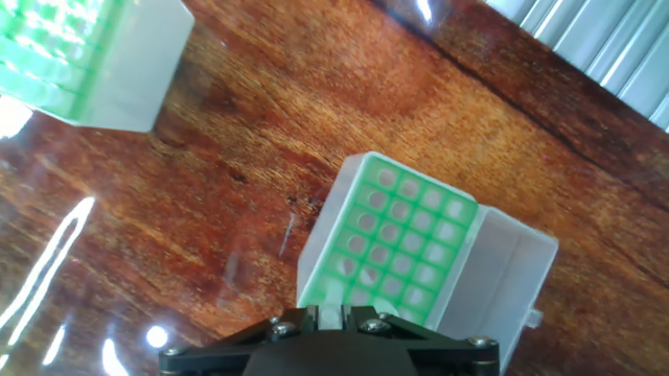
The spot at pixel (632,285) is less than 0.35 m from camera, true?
no
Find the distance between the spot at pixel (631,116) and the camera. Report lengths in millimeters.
460 mm
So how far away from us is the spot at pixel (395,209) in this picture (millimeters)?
325 mm
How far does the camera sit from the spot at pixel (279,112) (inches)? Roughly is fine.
18 in
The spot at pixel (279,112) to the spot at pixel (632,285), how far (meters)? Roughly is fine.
0.39 m
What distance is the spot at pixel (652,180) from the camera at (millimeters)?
464 mm
